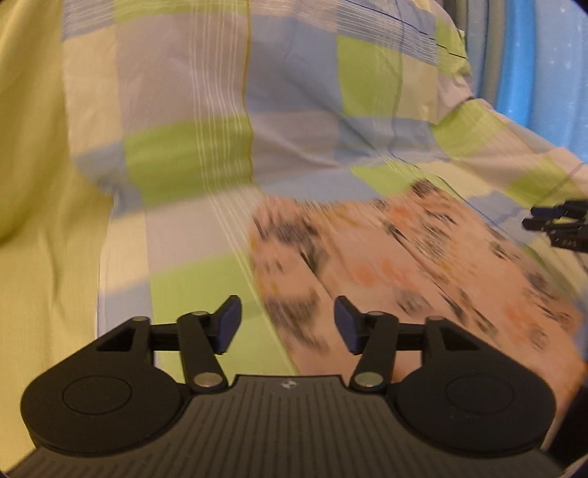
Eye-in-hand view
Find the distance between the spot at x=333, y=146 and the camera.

roughly 474 millimeters

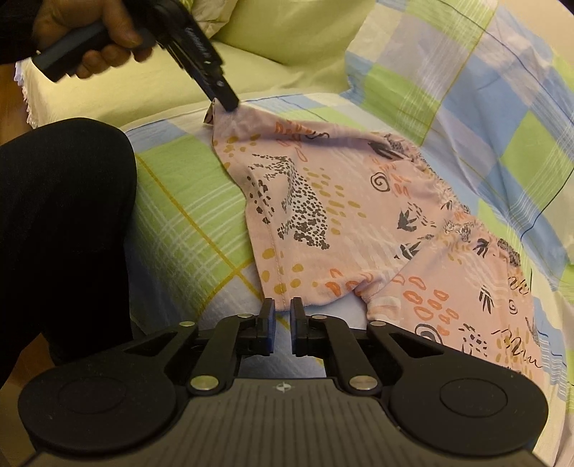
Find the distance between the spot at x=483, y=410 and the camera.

roughly 39 millimeters

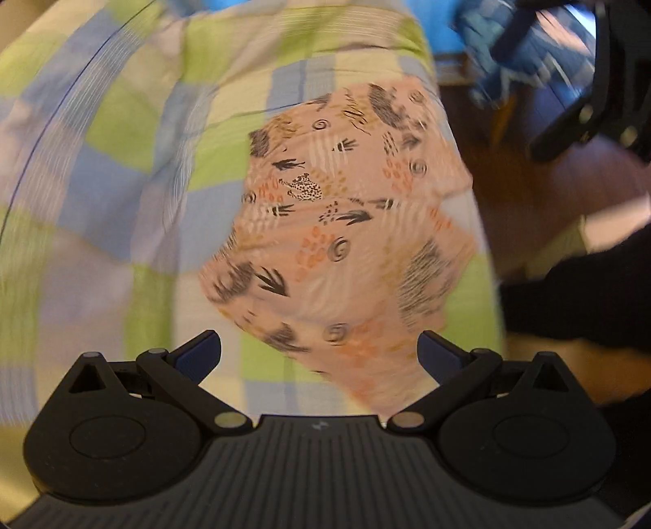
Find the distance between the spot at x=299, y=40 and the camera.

roughly 566 millimeters

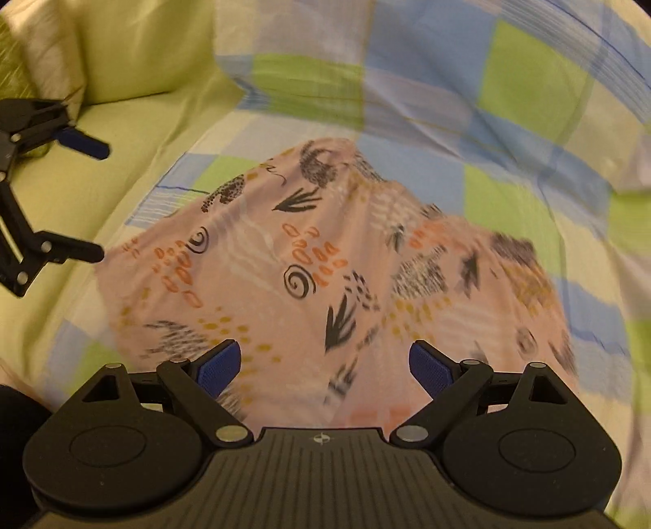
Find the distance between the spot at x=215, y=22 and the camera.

roughly 322 millimeters

